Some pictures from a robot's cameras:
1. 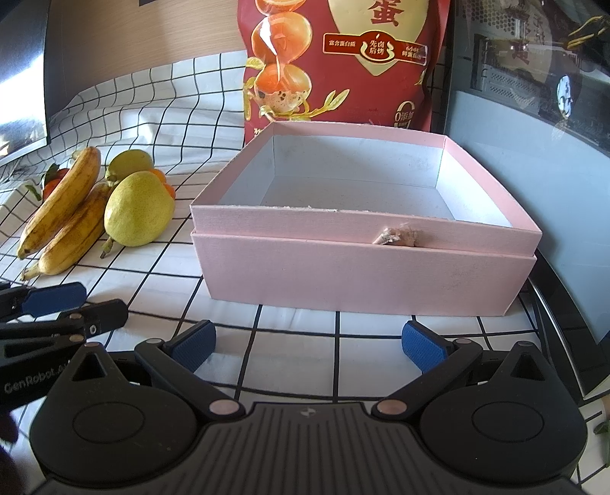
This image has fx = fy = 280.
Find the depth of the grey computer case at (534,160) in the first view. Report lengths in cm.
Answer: Looking through the camera, the grey computer case at (534,160) in the first view is about 15.9cm away.
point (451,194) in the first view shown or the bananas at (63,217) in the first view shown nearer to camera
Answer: Of point (451,194) in the first view shown and the bananas at (63,217) in the first view shown, the camera is closer to the bananas at (63,217) in the first view shown.
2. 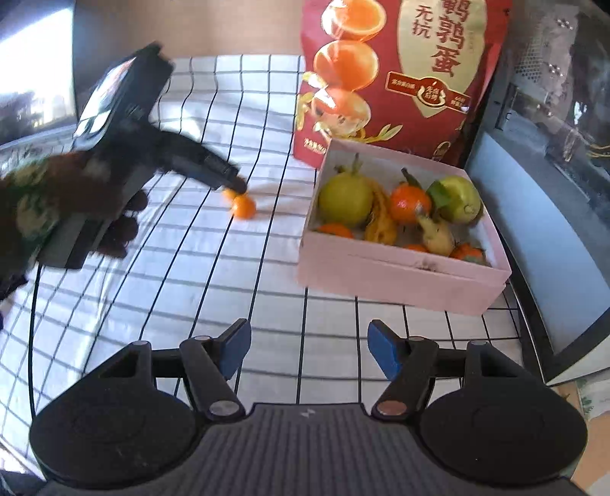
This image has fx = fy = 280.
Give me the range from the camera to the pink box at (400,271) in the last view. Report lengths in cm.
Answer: The z-distance from the camera to the pink box at (400,271) in the last view is 23.0cm.
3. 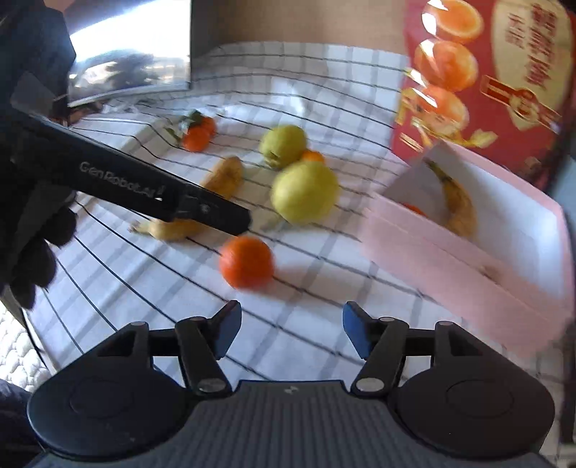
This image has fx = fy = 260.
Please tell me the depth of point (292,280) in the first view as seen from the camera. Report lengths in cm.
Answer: The image puts point (292,280) in the first view at a depth of 14.7cm.
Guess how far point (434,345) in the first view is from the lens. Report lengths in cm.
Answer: The range from the camera to point (434,345) in the first view is 9.7cm.
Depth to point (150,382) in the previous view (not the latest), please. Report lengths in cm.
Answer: The z-distance from the camera to point (150,382) in the previous view (not the latest) is 6.0cm.
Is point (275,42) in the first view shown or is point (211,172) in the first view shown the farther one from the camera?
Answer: Depth comparison of point (275,42) in the first view shown and point (211,172) in the first view shown: the farther is point (211,172) in the first view shown.
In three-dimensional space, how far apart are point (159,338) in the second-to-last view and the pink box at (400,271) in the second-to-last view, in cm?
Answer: The distance separating point (159,338) in the second-to-last view and the pink box at (400,271) in the second-to-last view is roughly 21.5cm.
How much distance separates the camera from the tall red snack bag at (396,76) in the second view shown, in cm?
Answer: The distance from the camera to the tall red snack bag at (396,76) in the second view shown is 29.0cm.
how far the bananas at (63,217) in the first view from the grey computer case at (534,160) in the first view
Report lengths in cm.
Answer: The segment joining the bananas at (63,217) in the first view and the grey computer case at (534,160) in the first view has a length of 40.2cm.
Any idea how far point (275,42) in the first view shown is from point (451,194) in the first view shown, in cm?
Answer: A straight line from point (275,42) in the first view shown to point (451,194) in the first view shown would be 27.8cm long.
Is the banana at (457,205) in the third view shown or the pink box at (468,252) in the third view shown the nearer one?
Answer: Of the two, the banana at (457,205) in the third view shown and the pink box at (468,252) in the third view shown, the one nearest the camera is the pink box.
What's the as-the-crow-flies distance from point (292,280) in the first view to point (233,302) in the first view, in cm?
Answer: Going straight from point (292,280) in the first view to point (233,302) in the first view covers 4.5cm.
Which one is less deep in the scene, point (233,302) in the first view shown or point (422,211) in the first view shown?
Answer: Between point (233,302) in the first view shown and point (422,211) in the first view shown, the one that comes first in depth is point (233,302) in the first view shown.
